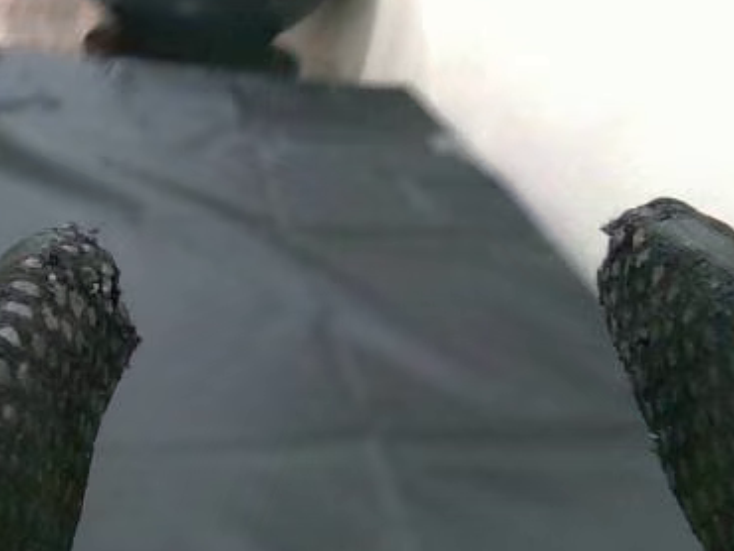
* **depth at the surface at (x=459, y=437):** 410 mm
* **range to the surface at (x=364, y=52):** 1023 mm
* **distance from camera to the surface at (x=294, y=70):** 1016 mm
* **viewer distance to the surface at (x=20, y=177):** 551 mm
* **the surface at (x=161, y=472) distance from lens:** 343 mm
